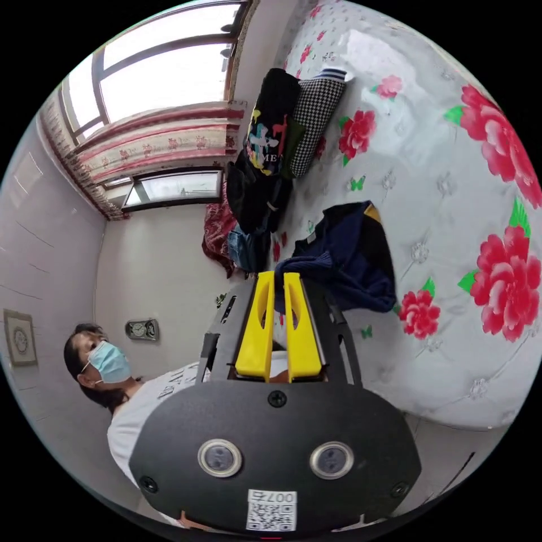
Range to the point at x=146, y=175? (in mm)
Approximately 1310 mm.

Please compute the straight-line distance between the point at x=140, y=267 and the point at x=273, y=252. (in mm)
About 1846 mm.

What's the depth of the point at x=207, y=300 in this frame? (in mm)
It's 1811 mm away.

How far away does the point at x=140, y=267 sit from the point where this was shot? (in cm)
The depth is 163 cm.

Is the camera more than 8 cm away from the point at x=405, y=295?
Yep

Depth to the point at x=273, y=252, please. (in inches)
Maybe 37 in.

